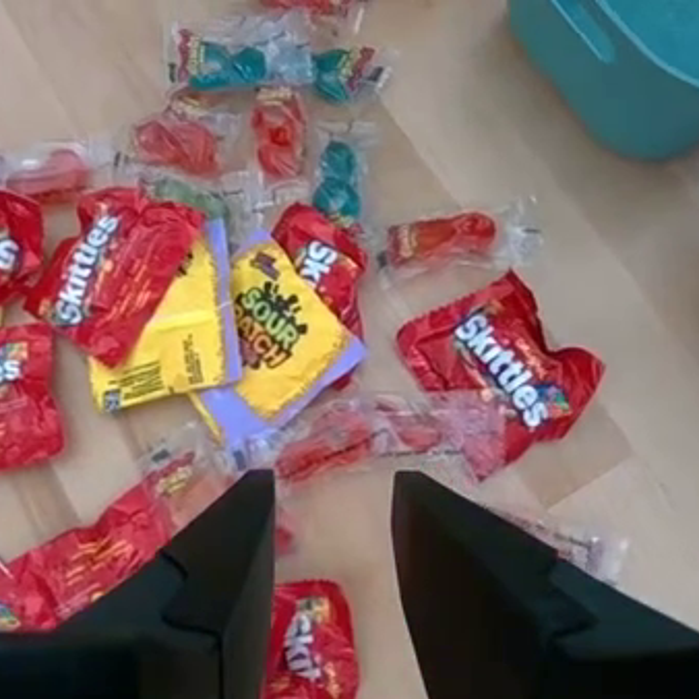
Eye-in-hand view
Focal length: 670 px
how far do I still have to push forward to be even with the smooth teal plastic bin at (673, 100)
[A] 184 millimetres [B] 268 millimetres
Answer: [A]
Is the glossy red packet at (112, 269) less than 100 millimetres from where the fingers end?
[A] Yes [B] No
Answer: [B]
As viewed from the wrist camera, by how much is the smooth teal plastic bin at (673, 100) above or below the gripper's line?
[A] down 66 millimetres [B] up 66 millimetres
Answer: [B]
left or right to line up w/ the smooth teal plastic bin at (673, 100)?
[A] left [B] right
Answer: [B]
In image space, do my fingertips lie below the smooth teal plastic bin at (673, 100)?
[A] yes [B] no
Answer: [A]
